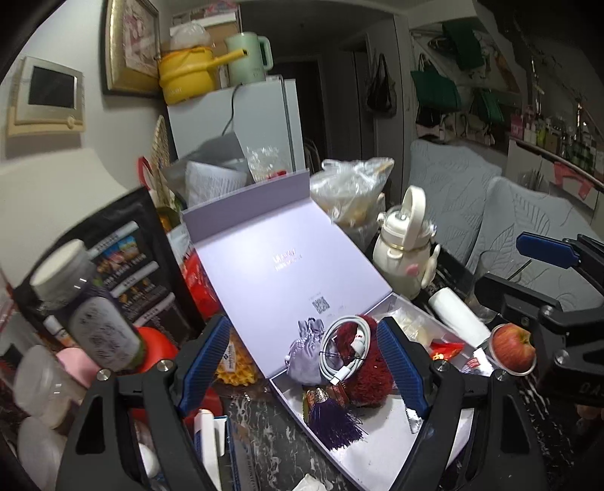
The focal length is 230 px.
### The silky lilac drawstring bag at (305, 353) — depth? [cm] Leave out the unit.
24

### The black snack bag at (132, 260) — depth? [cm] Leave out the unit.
22

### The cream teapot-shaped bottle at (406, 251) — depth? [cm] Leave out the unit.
32

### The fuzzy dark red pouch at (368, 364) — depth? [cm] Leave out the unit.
22

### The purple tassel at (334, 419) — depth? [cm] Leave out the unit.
21

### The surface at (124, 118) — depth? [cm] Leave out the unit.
45

